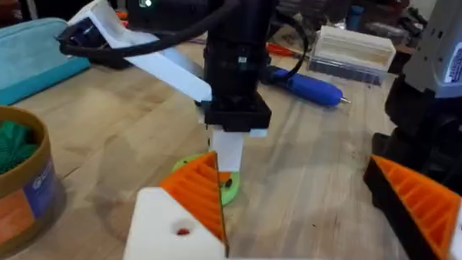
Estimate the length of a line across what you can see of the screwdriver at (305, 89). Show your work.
Actual span ≈ 4.4 cm
Edge pixels: (303, 97), (310, 77)
Span in pixels = sqrt((310 - 303)^2 + (97 - 77)^2) = 21 px
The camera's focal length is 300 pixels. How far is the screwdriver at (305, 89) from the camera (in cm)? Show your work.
Distance from the camera = focal length * actual span / span in pixels = 300 * 4.4 / 21 = 62.9 cm
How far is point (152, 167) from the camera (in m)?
0.417
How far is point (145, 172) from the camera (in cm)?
40.9
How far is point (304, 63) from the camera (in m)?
0.828
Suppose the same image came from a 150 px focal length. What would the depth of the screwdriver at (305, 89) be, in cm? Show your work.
Distance from the camera = focal length * actual span / span in pixels = 150 * 4.4 / 21 = 31.4 cm
